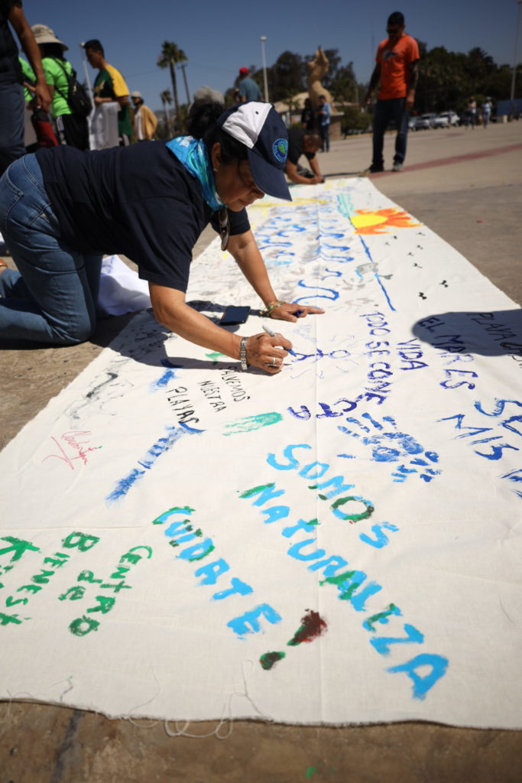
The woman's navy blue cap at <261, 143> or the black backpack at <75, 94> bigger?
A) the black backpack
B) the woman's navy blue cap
A

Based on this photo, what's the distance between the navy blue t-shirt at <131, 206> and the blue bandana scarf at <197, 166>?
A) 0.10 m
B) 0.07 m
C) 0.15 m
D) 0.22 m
D

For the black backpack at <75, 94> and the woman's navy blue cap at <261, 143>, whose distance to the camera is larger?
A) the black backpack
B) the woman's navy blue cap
A

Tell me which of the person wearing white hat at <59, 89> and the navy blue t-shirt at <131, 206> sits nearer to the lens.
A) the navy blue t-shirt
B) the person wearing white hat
A

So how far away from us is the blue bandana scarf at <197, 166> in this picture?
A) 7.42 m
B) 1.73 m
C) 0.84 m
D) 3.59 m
B

